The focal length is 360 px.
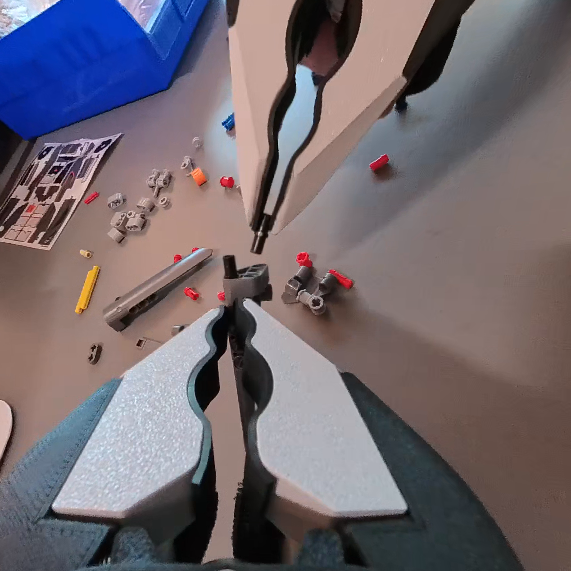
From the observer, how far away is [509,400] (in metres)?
0.15

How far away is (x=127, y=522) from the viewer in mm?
53

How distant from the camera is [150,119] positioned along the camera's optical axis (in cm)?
39.1

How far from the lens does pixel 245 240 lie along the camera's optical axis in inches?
9.70

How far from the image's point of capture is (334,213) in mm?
234

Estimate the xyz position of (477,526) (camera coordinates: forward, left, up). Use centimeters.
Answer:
(6.1, -3.2, -4.1)

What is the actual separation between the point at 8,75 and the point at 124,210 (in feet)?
0.84

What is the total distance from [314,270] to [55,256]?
25.8cm

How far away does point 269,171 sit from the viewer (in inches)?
5.67

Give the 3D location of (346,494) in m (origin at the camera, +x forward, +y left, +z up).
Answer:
(0.063, -0.011, -0.038)

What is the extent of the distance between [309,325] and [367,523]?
0.14m

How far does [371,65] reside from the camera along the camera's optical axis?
0.14 metres

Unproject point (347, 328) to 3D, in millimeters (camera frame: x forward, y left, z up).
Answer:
(188, -29, -24)

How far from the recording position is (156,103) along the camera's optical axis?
402 mm

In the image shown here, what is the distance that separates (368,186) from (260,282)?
0.400ft

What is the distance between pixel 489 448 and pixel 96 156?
0.41m

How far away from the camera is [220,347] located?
0.12 meters
